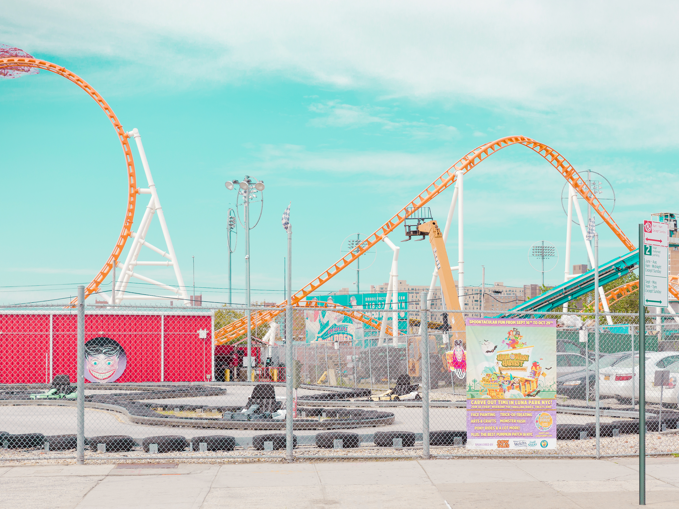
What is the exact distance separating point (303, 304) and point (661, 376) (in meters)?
32.4

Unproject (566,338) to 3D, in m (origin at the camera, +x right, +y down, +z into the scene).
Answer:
(12.63, 4.65, 38.65)

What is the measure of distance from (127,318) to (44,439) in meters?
19.7

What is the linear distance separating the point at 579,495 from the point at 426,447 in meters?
2.70

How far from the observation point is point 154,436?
1151 centimetres

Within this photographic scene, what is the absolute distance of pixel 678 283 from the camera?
54.9 metres

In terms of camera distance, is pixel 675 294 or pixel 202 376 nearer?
pixel 202 376

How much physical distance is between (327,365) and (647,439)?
17.3 m

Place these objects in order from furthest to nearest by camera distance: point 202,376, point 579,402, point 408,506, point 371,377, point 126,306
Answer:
point 202,376 → point 371,377 → point 579,402 → point 126,306 → point 408,506

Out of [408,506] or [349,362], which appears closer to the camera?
[408,506]

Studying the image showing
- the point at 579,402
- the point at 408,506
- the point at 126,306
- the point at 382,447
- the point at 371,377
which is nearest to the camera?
the point at 408,506

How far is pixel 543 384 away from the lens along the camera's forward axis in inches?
410

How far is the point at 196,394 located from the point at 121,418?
6.82 m

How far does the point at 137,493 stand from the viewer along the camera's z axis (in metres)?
8.46

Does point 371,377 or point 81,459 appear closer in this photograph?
point 81,459

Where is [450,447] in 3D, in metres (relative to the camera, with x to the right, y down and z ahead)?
(1.85, 3.24, 11.68)

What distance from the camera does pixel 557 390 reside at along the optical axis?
19871 millimetres

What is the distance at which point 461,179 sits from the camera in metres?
38.3

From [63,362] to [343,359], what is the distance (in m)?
14.7

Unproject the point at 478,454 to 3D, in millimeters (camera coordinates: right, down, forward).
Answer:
(2127, 3071, 10681)

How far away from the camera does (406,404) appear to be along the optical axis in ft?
67.3

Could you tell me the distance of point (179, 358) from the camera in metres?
31.1

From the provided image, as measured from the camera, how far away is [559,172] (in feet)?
144
